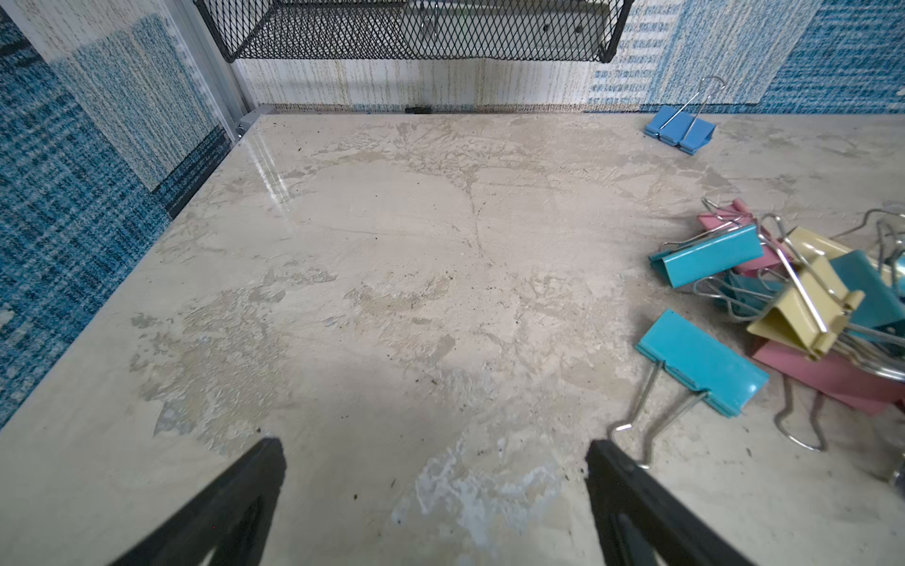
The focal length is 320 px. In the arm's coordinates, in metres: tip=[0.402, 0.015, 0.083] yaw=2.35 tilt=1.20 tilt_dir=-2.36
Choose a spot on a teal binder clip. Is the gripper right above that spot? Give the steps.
Teal binder clip: at (727, 246)
Where the gripper would land: (442, 495)
Offset right in the picture ≈ 0.175 m
Offset up in the picture ≈ 0.111 m
Picture right, in the arm's axes = (cos(yaw), sin(yaw)) = (cos(2.35), sin(2.35)) = (-0.703, 0.711)
Picture up, in the arm's axes = (-sin(yaw), cos(yaw)) = (-0.711, -0.703)
Move = offset right × picture right + offset up × picture up = 0.175 × (-0.703, 0.711) + 0.111 × (-0.711, -0.703) = (-0.202, 0.046) m
Target = tip + move = (0.402, 0.015) + (-0.202, 0.046) = (0.200, 0.061) m
Distance to move = √((-0.202)² + 0.046²) = 0.207 m
Lined up (within 0.02 m)? 0.207 ≥ 0.02, so no
